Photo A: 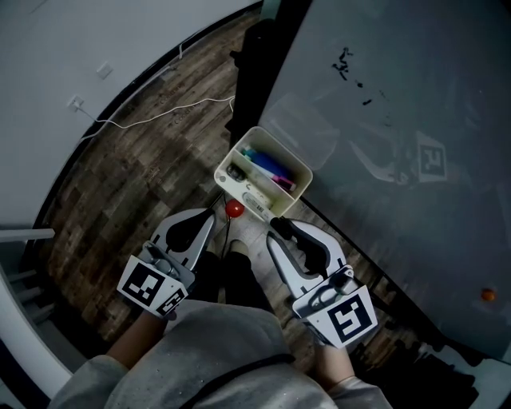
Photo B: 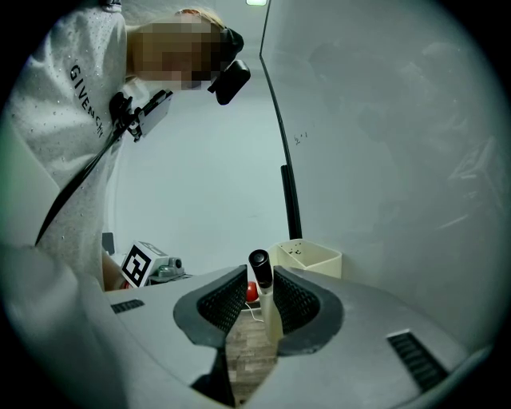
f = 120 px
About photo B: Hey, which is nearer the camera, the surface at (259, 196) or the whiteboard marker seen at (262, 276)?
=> the whiteboard marker seen at (262, 276)
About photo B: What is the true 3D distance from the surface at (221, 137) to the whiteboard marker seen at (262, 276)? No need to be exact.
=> around 122 cm
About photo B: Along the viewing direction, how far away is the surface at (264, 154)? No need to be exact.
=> around 103 cm
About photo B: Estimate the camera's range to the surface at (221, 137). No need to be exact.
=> around 105 cm
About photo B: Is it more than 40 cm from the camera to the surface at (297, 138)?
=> nope
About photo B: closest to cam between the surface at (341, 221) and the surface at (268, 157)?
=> the surface at (341, 221)
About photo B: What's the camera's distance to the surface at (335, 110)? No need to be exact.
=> around 11 cm
